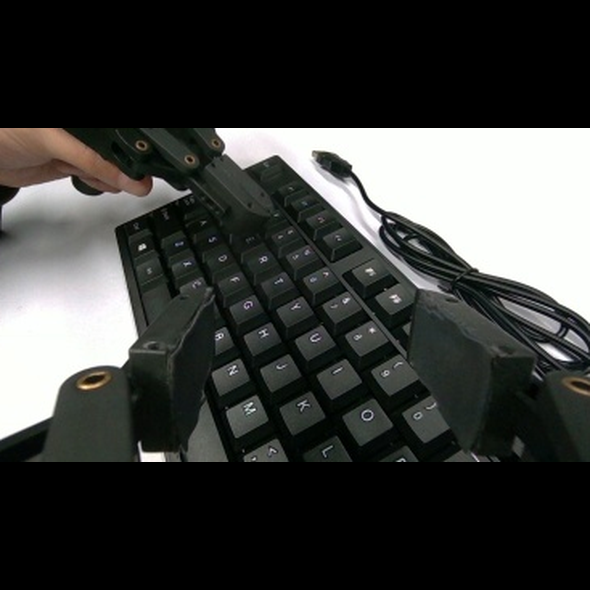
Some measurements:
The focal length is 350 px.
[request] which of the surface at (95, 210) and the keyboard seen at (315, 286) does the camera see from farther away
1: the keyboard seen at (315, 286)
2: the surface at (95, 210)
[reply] 2
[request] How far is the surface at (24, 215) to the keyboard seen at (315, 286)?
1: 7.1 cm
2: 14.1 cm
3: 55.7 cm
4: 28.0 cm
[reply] 4
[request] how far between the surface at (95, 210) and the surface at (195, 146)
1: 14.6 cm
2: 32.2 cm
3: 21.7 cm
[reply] 1
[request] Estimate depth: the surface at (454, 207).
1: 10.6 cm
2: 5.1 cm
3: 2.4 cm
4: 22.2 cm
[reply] 4
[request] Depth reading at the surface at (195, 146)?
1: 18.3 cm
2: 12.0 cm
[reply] 1
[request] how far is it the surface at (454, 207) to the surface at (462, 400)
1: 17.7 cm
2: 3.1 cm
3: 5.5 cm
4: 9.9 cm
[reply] 1
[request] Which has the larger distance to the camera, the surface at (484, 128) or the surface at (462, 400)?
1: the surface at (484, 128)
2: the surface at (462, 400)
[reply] 1
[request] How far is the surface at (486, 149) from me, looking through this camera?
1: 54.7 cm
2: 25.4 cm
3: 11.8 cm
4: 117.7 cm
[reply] 2
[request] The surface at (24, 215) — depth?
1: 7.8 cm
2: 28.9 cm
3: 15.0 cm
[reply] 2
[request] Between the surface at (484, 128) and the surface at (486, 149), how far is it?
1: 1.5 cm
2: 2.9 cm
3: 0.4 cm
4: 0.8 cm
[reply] 2
